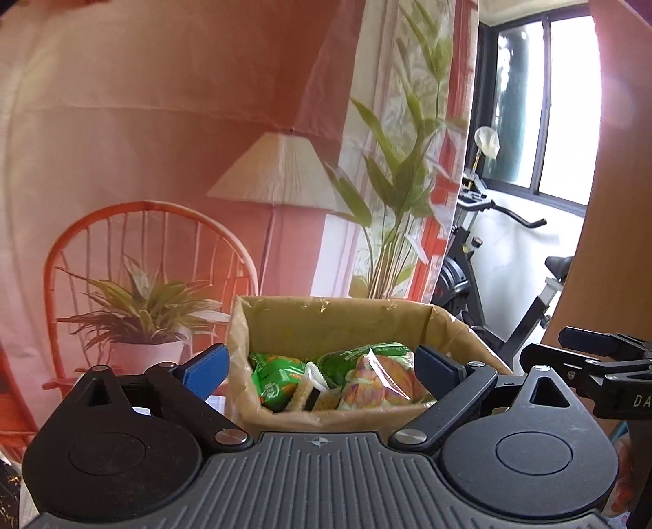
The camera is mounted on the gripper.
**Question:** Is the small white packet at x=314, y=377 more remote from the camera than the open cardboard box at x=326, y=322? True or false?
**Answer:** false

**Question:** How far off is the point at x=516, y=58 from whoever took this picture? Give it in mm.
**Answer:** 1299

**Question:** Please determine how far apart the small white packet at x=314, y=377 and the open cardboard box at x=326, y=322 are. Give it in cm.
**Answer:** 10.6

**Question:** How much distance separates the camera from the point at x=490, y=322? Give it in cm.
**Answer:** 136.7

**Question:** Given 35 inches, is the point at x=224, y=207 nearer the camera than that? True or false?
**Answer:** true

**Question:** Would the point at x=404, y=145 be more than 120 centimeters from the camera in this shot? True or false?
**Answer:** false

